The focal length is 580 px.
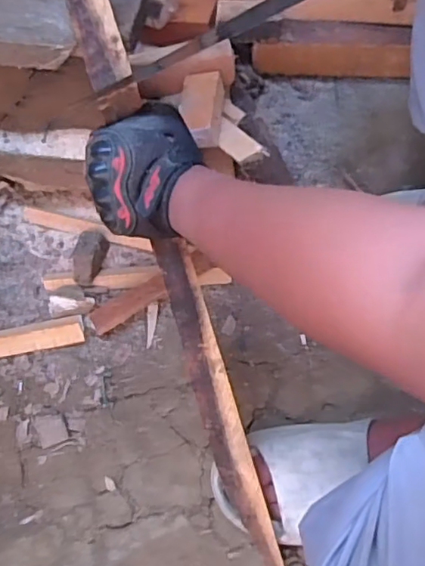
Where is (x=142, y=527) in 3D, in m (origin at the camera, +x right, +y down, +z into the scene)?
(-0.077, 0.268, 0.625)

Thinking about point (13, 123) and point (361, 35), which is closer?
point (13, 123)

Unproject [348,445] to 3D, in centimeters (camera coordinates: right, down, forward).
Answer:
(13.4, 16.1, 57.6)

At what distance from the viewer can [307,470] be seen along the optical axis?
0.58 meters

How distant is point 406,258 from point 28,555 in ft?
1.79

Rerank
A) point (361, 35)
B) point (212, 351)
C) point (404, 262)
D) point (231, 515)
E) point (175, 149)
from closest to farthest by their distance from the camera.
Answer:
point (404, 262)
point (175, 149)
point (212, 351)
point (231, 515)
point (361, 35)

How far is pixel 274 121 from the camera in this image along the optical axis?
2.496ft

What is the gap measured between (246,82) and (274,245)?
0.47 metres

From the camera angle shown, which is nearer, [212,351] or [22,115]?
[212,351]

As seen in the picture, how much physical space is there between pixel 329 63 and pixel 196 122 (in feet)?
0.69

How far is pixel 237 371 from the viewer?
2.206 feet

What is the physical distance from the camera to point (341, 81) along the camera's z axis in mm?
767

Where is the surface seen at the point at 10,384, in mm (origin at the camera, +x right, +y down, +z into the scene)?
(-235, 118, 661)

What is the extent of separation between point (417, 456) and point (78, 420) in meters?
0.47

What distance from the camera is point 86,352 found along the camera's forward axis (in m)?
0.67

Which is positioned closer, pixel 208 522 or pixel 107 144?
pixel 107 144

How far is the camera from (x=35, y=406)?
655 millimetres

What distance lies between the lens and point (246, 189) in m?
0.40

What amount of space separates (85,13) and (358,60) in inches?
14.49

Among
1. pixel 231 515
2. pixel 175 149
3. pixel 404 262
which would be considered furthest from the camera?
pixel 231 515

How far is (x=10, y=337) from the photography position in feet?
2.17

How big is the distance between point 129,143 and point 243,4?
30.8 centimetres

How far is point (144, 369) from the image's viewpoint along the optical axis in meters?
0.67
